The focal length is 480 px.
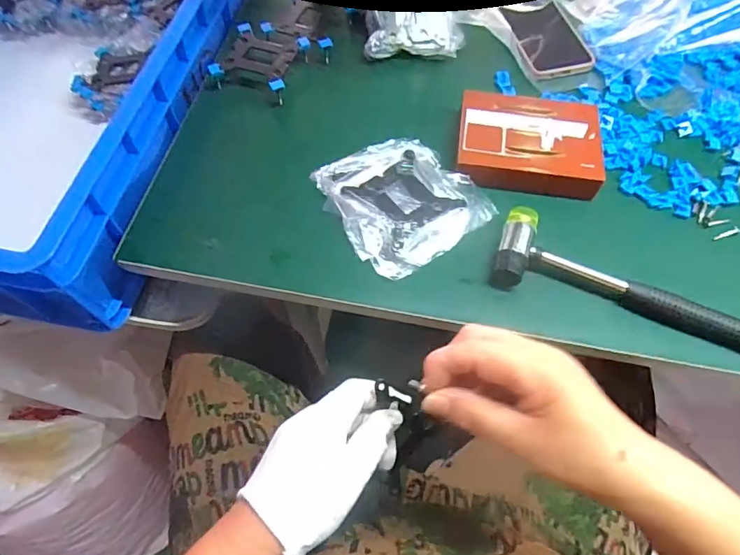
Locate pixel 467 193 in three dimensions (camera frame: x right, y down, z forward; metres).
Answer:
(0.094, -0.081, 0.464)

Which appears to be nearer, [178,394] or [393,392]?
[393,392]

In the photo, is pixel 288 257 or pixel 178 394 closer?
pixel 288 257

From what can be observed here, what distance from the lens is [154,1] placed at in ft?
2.15

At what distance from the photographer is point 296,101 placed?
553 mm

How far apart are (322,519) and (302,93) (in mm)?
446

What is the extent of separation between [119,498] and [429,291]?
2.506 feet

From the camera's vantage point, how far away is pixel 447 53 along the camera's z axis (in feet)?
1.85

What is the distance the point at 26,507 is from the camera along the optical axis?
0.73 m

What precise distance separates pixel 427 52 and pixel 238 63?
0.22 meters

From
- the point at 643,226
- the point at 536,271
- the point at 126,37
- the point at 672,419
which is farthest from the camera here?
the point at 672,419

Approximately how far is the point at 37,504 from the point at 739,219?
3.271 ft

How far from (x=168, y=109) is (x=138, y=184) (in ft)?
0.33

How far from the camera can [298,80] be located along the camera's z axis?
1.829 feet

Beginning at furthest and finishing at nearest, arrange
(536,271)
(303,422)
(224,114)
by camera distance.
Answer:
(224,114) > (536,271) > (303,422)

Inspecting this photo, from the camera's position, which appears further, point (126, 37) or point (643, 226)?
point (126, 37)

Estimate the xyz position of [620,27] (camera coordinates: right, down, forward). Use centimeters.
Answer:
(29.6, -29.6, 56.9)

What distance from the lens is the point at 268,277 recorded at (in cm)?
42.6

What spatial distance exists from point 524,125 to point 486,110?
0.04 metres

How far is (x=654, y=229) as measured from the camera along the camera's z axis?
1.517 feet

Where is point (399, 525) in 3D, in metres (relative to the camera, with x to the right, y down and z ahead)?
(0.025, 0.211, 0.410)

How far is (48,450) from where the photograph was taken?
2.355 feet

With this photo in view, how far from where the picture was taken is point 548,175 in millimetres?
451
